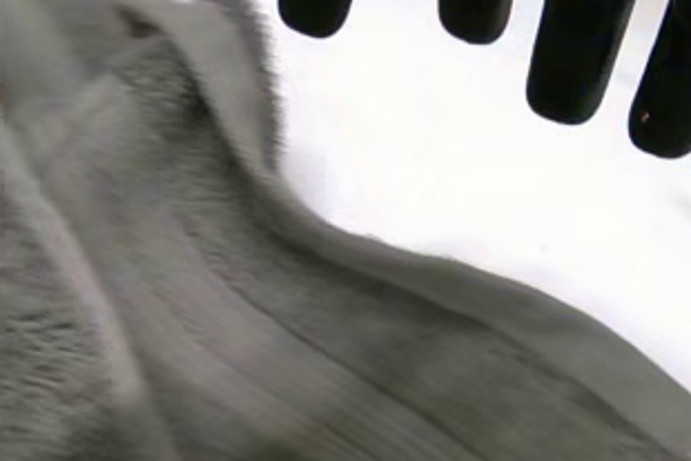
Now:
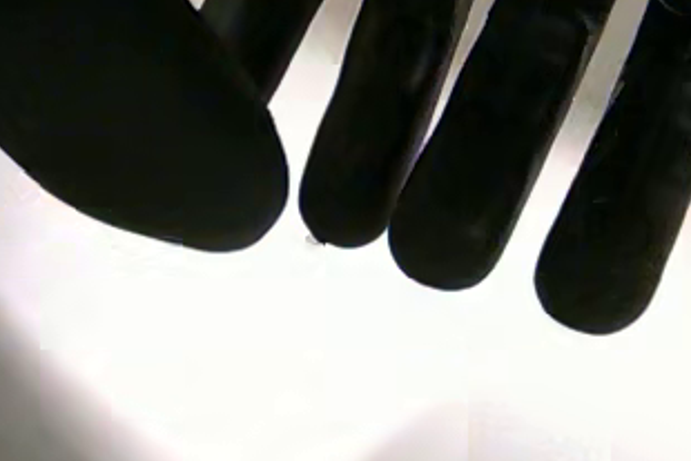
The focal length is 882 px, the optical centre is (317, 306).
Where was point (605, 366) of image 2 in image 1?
out of view
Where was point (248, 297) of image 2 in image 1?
[516, 123]
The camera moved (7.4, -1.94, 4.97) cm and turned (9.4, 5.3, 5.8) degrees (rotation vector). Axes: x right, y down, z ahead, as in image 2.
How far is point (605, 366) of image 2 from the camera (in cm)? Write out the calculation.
Same point in image 1: out of view, so can't triangulate
Depth ≈ 37.7 cm
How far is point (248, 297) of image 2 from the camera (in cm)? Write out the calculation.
Same point in image 1: (516, 123)
Lens distortion: small
With the camera's turn undone = (516, 123) rotated by (-9.4, -5.3, -5.8) degrees = (417, 257)
Shift in x = 417 - 248 = 169 px
Pixels from centre = 417 - 317 = 100 px
Depth = (focal length * move right - pixels from centre * move ahead) / shift = (882 * 7.4 - 100 * 4.97) / 169 = (6526.8 - 497) / 169 = 6029.8 / 169 = 35.7 cm
